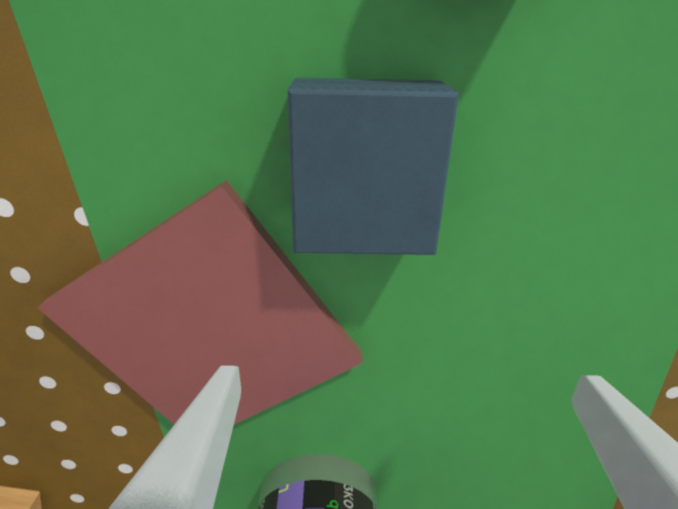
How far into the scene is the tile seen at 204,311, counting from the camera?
18.2 cm
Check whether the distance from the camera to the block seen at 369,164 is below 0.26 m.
yes
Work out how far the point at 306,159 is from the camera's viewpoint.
13.1 cm
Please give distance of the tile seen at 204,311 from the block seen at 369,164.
9.6 cm
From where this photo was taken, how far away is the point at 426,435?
22.9 cm
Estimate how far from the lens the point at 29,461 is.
23.8 cm
